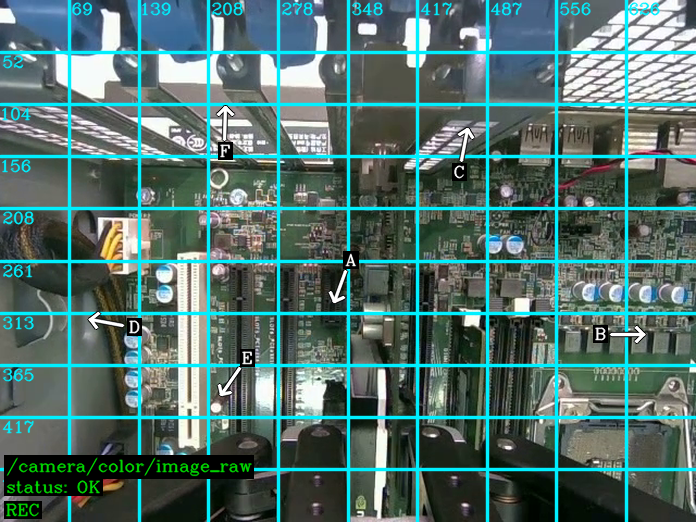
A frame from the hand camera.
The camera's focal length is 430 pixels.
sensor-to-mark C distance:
10.8 cm
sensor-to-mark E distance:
19.6 cm
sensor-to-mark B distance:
19.3 cm
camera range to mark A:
19.4 cm
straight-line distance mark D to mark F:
12.8 cm
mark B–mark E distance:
19.5 cm
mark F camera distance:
10.3 cm
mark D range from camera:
18.1 cm
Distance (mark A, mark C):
10.6 cm
